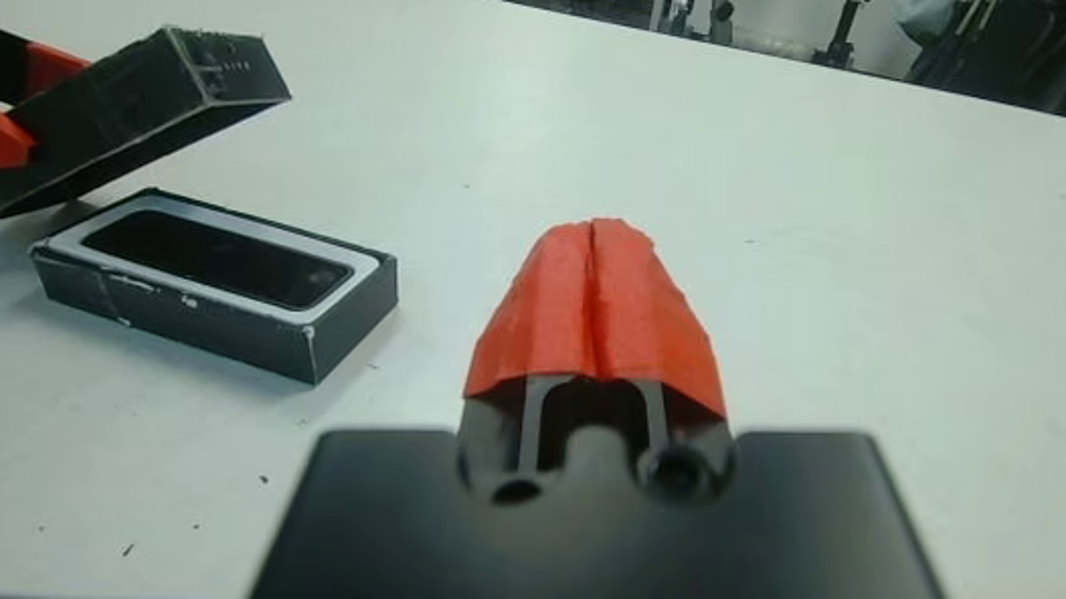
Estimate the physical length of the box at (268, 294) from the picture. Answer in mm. 108mm
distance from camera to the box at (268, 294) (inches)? 7.4in
